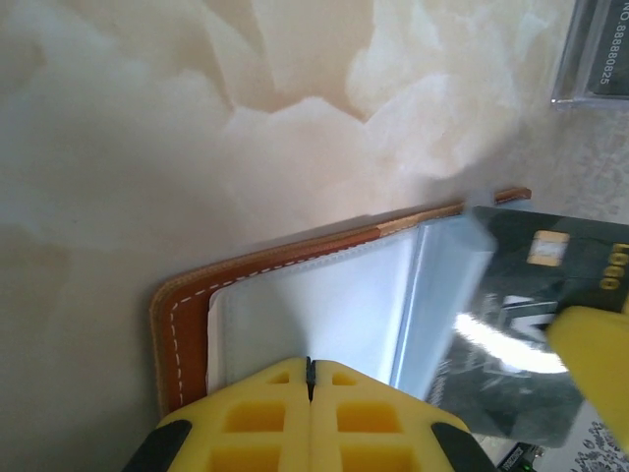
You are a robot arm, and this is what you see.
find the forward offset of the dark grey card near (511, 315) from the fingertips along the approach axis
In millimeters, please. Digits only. 32
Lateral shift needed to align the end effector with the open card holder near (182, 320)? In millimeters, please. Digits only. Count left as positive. 23
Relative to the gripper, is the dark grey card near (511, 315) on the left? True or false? False.
